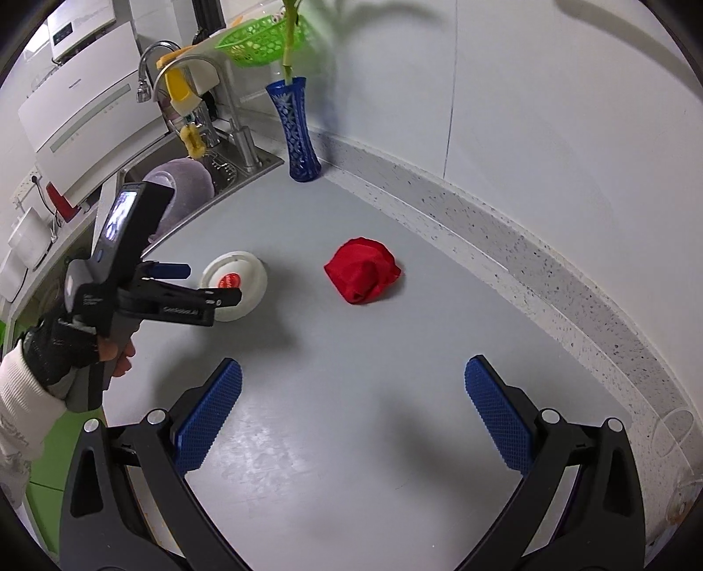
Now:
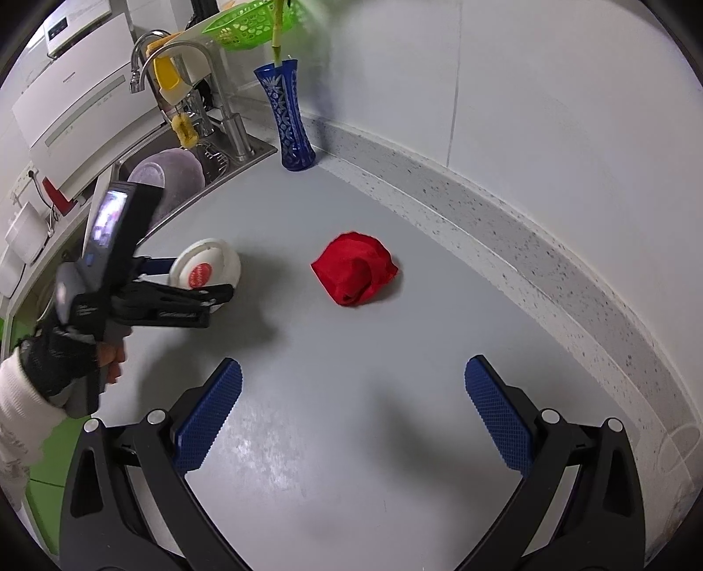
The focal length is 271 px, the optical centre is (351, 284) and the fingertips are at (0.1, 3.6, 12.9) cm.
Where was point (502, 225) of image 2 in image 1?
[494, 229]
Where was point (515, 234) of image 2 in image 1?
[505, 238]
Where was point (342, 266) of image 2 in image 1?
[353, 268]
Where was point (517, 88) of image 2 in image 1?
[506, 107]
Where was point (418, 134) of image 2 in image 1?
[417, 148]
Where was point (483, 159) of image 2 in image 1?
[476, 171]
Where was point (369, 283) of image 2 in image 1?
[376, 283]
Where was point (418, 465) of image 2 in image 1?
[420, 465]
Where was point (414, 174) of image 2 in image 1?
[414, 185]
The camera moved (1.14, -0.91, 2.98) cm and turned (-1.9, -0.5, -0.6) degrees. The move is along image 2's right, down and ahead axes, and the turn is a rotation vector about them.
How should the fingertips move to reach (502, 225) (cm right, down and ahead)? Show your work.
Match in image 1: (494, 229)
Lens distortion: too large to triangulate
Estimated depth ≈ 24.3 cm
Right of the camera ≈ 15.6 cm
Down from the camera ≈ -6.1 cm
Offset = (right, down, depth) − fingertips = (15.6, -6.1, 24.3) − (0.1, 3.6, 12.9) = (15.5, -9.7, 11.4) cm
Would closing now pinch that exact spot? no
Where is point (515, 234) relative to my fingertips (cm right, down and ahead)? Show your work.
Match in image 1: (505, 238)
Lens distortion: too large to triangulate
Estimated depth ≈ 23.6 cm
Right of the camera ≈ 16.7 cm
Down from the camera ≈ -5.1 cm
Offset = (right, down, depth) − fingertips = (16.7, -5.1, 23.6) − (0.1, 3.6, 12.9) = (16.6, -8.7, 10.7) cm
Would closing now pinch that exact spot? no
